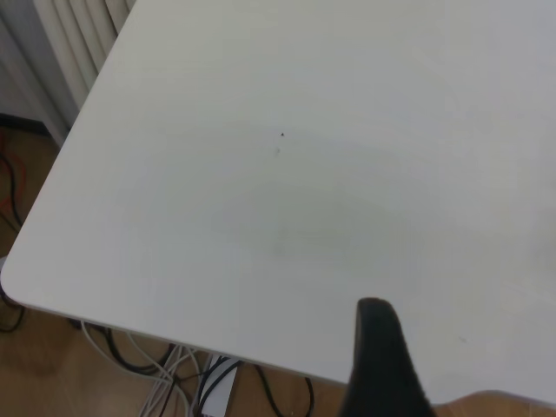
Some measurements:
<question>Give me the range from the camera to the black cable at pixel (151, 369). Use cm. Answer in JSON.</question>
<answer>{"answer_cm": 148.1}</answer>
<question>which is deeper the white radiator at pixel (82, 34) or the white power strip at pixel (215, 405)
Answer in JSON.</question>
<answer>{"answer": "white power strip"}</answer>
